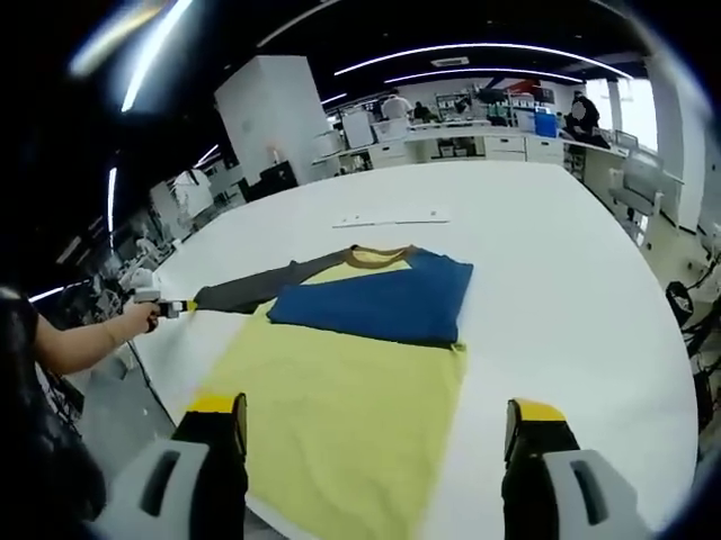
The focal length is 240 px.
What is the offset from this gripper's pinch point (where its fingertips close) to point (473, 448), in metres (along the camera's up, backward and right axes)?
(-0.083, -0.033, 0.077)

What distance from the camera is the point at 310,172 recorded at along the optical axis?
2.69 meters

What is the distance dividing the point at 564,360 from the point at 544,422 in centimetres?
18.1

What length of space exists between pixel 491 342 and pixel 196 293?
0.73m

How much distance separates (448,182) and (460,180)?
4.2 centimetres

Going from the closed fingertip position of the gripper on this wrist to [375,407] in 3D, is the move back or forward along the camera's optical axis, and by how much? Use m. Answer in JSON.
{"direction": "forward", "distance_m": 0.092}

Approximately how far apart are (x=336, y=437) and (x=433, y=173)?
855mm

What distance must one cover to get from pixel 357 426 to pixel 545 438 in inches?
7.30

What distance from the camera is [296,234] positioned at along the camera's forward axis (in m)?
0.64

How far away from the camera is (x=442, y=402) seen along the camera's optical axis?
205 millimetres

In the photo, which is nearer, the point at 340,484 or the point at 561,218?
the point at 340,484

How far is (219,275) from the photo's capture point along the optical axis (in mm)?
604

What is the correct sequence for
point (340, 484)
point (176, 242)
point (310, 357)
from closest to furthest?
point (340, 484), point (310, 357), point (176, 242)

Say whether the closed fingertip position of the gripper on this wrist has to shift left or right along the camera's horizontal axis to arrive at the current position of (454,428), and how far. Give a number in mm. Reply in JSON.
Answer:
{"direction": "right", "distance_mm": 64}

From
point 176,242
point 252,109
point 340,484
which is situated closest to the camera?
point 340,484

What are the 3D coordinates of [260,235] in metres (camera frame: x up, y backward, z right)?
(0.191, -0.748, -0.386)

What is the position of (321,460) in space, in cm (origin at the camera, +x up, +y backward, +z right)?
(-16.5, -18.4, -4.9)

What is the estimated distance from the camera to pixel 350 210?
667mm

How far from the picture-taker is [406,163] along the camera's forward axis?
83.67 inches

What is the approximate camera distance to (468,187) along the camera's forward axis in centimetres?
60.3

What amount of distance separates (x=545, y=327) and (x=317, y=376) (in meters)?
0.28

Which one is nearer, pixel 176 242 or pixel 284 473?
pixel 284 473

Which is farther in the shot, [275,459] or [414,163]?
[414,163]

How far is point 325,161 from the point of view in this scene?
2.62 m

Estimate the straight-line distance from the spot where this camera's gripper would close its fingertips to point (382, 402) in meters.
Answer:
0.11

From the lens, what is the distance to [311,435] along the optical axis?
20.8 centimetres

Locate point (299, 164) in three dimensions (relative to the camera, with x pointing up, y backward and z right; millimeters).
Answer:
(1549, -2538, -896)
